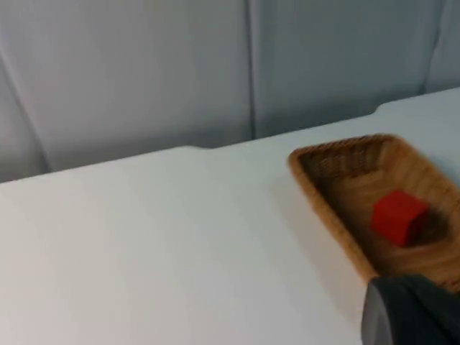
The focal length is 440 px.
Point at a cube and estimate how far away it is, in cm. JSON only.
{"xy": [397, 218], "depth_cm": 57.9}
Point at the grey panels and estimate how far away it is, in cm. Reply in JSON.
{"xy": [130, 80], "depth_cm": 77.4}
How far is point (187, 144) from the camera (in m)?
0.892
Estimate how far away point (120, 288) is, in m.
0.572
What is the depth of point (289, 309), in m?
0.532
